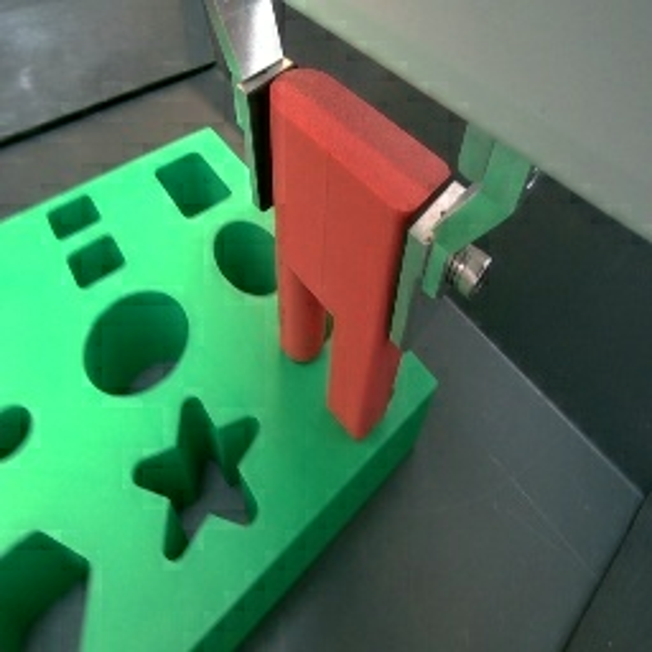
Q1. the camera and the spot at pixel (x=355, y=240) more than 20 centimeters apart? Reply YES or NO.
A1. NO.

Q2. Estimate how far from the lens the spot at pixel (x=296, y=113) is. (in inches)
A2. That's 4.9 inches.

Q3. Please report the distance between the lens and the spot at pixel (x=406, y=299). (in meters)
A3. Somewhere near 0.120 meters.

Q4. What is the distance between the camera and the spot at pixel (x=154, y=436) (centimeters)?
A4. It's about 18.0 centimeters away.

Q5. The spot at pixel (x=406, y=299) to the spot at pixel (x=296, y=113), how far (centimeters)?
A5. Estimated: 5.6 centimeters.

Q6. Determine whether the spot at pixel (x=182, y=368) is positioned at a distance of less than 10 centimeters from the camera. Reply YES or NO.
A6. NO.

